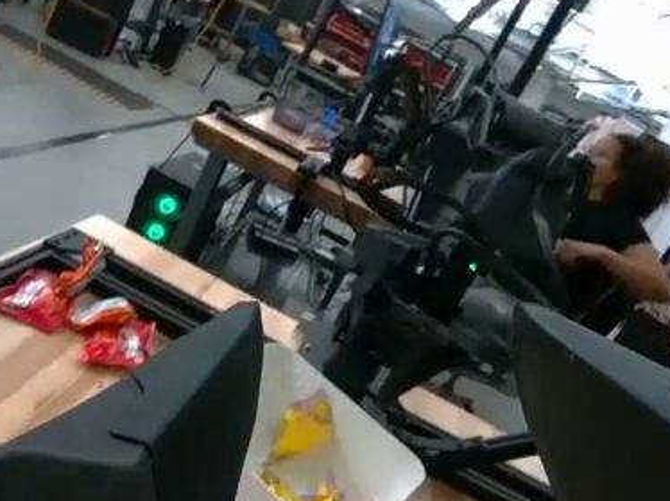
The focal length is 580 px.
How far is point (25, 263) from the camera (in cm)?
62.1
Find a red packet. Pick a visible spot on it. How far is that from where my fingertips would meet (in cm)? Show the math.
Where the fingertips would meet: at (394, 333), depth ≈ 11.0 cm
Red packet: at (115, 349), depth ≈ 57.2 cm
Ahead = object depth − fingertip depth = 57.2 − 11.0 = 46.2 cm
Right of the fingertips ≈ -23.2 cm
Down from the fingertips ≈ 9.7 cm
Straight-line distance = √(ahead² + right² + down²) = √(46.2² + (-23.2)² + 9.7²) = 52.6 cm
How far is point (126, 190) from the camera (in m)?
3.201
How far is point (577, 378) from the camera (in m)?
0.082
